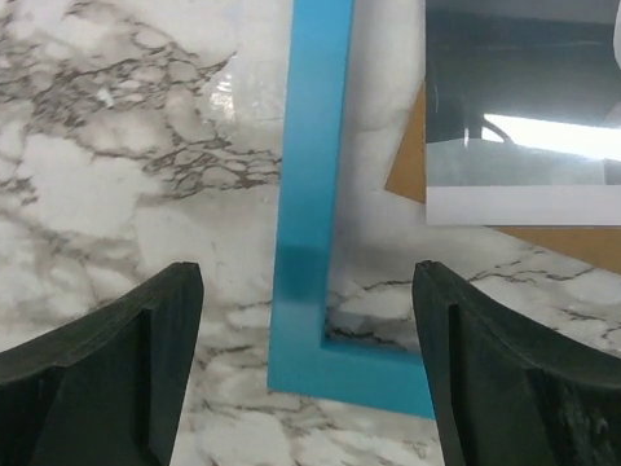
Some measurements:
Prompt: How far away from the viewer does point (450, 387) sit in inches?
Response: 4.4

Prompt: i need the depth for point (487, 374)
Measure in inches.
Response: 3.4

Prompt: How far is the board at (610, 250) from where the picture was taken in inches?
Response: 7.0

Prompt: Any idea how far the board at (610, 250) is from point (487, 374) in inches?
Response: 4.7

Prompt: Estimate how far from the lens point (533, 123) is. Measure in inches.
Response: 6.9

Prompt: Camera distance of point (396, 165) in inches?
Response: 7.4

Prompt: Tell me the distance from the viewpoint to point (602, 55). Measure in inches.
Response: 6.5

